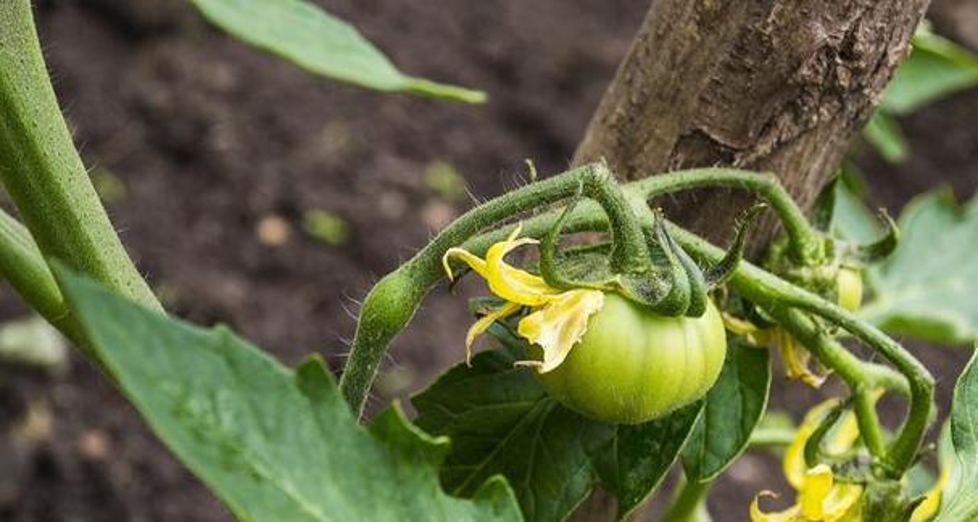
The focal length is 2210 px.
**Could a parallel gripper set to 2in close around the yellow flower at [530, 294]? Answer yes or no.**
yes

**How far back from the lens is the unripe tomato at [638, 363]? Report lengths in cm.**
34.9cm

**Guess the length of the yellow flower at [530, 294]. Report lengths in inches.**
1.0in

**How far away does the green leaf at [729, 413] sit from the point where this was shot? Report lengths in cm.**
39.2cm

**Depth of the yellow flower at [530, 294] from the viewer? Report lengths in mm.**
355mm

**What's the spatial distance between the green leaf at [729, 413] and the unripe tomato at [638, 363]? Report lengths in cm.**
4.7cm

